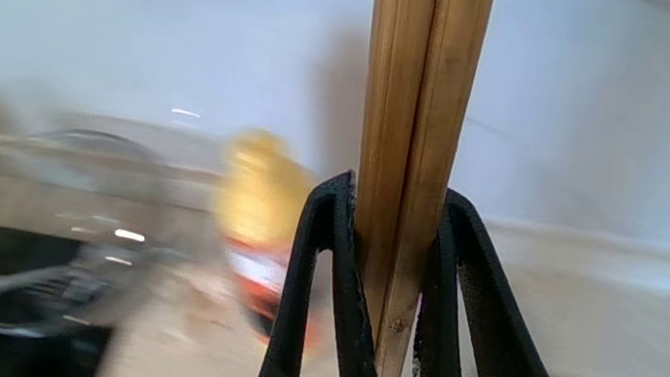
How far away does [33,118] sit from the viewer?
19.70 inches

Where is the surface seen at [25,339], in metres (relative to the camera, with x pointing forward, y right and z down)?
(0.472, -0.236, 0.116)

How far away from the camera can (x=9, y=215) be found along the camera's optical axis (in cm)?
52.0

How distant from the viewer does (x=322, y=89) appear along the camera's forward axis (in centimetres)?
42.3

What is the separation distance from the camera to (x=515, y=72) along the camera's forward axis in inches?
15.00

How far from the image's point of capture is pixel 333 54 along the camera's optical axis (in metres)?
0.396

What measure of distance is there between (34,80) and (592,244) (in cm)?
44.8

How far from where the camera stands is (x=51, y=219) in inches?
20.56

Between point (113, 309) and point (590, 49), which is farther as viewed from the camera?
point (113, 309)

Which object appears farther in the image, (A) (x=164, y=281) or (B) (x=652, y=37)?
(A) (x=164, y=281)

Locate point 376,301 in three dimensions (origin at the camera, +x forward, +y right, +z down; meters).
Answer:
(0.124, 0.009, 0.022)

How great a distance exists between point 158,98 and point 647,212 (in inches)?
14.41

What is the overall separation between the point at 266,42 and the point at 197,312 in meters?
0.224

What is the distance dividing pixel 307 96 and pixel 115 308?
0.226 m

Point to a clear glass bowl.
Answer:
(114, 209)

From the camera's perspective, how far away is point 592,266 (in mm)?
521

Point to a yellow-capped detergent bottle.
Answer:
(260, 209)

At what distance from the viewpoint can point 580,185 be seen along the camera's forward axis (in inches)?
17.98
